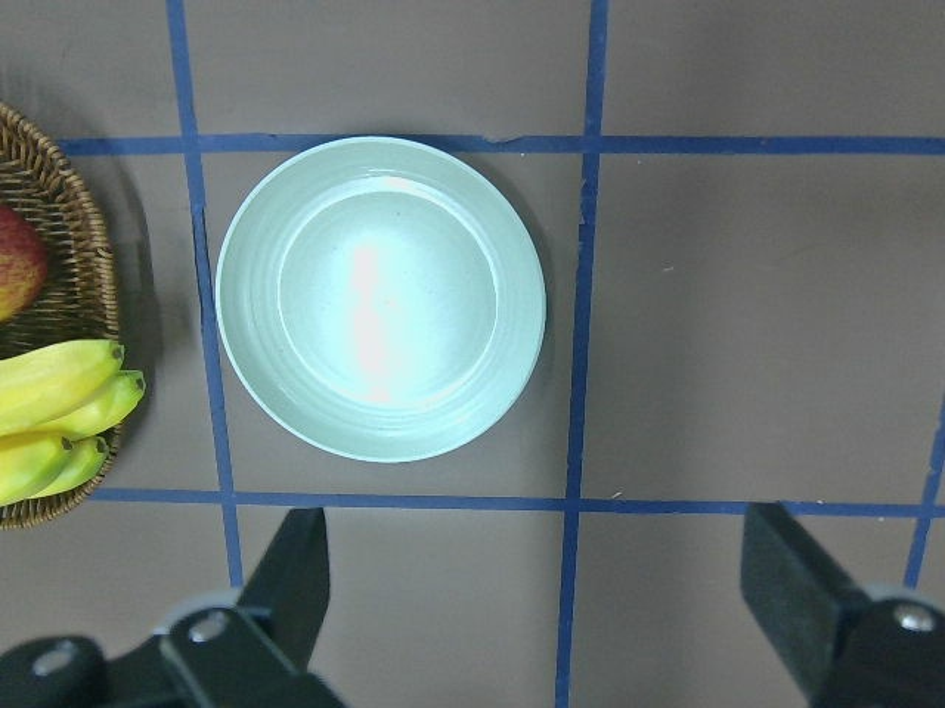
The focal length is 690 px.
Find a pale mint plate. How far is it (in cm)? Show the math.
Location: (381, 286)
Endpoints: (216, 299), (544, 299)
Span in the image = 544 − 216 = 328 px
Real span ≈ 19.6 cm
Depth = focal length × real span / span in the image = 690 × 19.6 / 328 = 41.2 cm
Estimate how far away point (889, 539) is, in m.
0.471
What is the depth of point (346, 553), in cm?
48.8
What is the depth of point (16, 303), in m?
0.394
